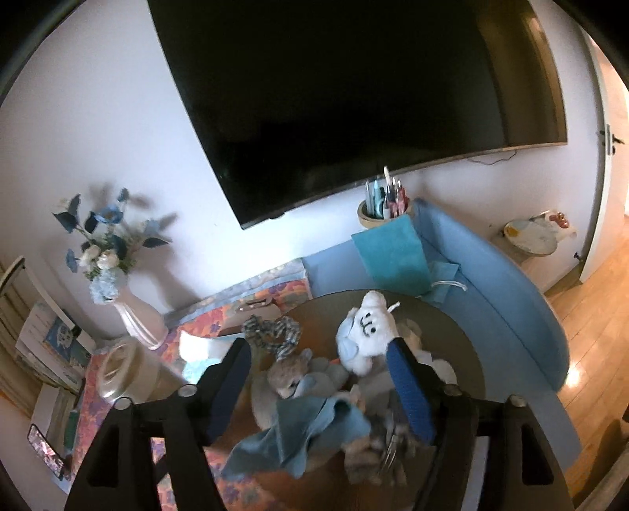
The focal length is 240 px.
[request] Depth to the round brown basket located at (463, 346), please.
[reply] 22.3 cm
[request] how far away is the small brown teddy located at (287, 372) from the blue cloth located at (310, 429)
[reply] 8.3 cm
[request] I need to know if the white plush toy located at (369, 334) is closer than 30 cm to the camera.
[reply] yes
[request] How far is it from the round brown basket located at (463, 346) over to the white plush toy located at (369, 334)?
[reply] 10.9 cm
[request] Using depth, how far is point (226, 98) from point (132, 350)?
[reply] 34.2 cm
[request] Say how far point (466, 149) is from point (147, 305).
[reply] 76.7 cm
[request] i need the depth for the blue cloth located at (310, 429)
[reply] 18.4 cm
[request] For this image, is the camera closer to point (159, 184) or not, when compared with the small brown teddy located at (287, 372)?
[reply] no
